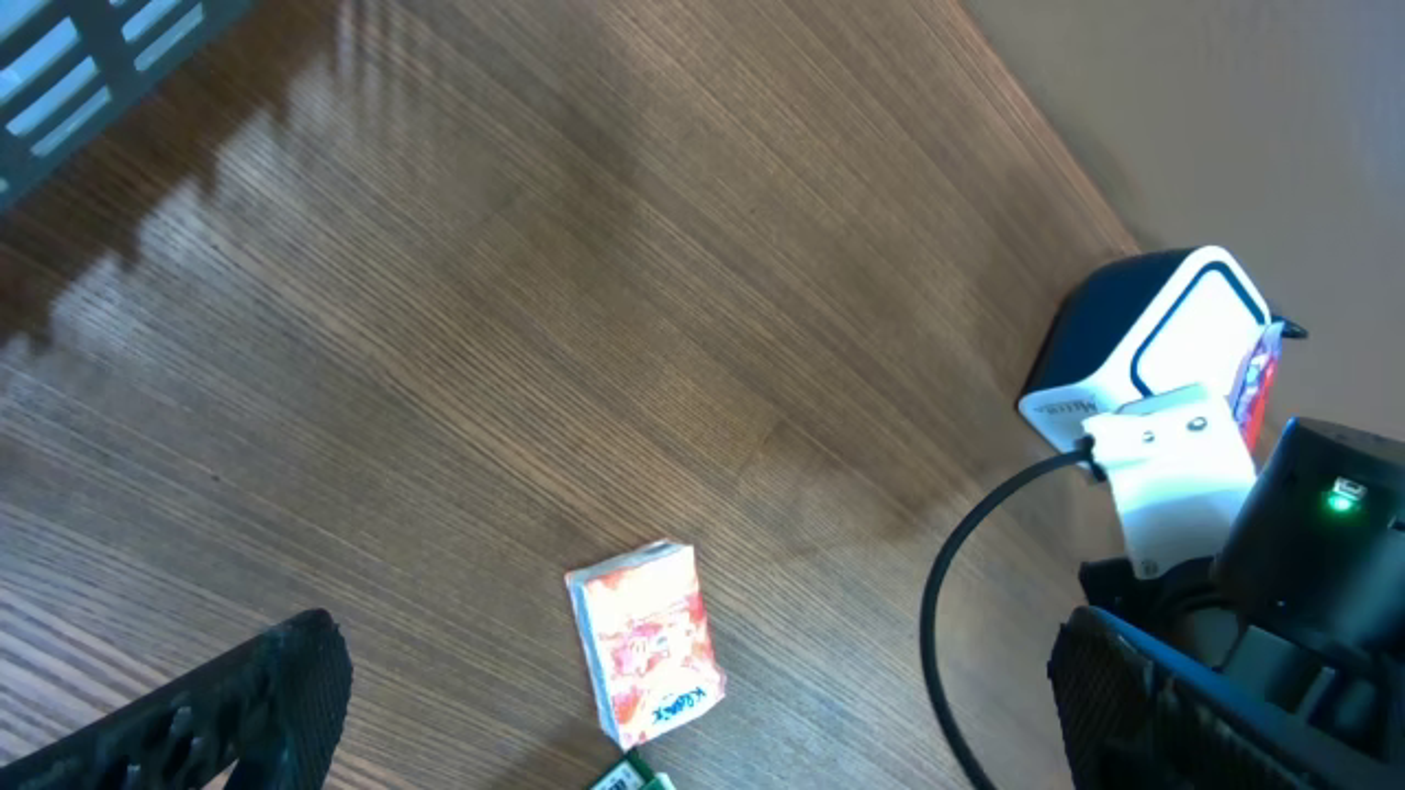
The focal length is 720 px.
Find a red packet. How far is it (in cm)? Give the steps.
Pixel: (637, 595)
Edge pixels: (626, 556), (669, 729)
Size in the image = √((669 - 626)² + (729 - 556)²) = 178 px
Actual size ≈ 7.5 cm
Distance = focal length × actual size / size in the image = 720 × 7.5 / 178 = 30.3 cm
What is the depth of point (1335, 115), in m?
0.39
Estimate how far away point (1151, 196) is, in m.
0.49
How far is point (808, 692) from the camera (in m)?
0.36
